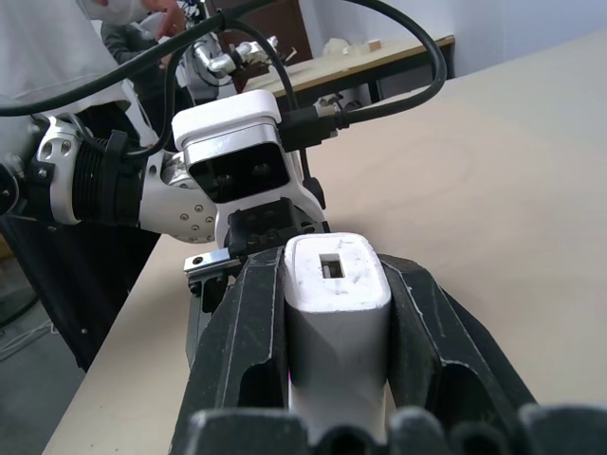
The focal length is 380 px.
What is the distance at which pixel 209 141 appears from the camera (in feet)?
0.485

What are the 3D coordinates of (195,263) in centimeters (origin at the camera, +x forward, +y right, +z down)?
(18.3, -5.0, 1.7)

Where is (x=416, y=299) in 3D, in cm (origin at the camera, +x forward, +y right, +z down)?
(6.9, 2.2, 1.3)

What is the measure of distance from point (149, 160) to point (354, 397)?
0.220 metres

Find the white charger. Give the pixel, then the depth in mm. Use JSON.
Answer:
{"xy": [336, 322], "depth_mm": 72}

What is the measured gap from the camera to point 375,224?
304 mm

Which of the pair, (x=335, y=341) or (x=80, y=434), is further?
(x=80, y=434)

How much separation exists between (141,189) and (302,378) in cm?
20.8

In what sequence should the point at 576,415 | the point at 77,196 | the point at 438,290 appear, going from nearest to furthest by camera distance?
the point at 576,415, the point at 438,290, the point at 77,196

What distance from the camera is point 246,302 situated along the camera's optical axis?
69 millimetres

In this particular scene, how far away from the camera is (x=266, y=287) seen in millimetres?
73

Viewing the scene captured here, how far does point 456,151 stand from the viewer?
1.277 feet

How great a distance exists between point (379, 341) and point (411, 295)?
1.3 cm

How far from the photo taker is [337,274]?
84mm

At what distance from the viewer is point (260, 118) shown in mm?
148

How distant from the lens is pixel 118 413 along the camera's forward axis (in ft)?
0.641

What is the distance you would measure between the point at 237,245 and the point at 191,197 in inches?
3.77

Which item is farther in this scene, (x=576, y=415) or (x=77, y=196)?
(x=77, y=196)
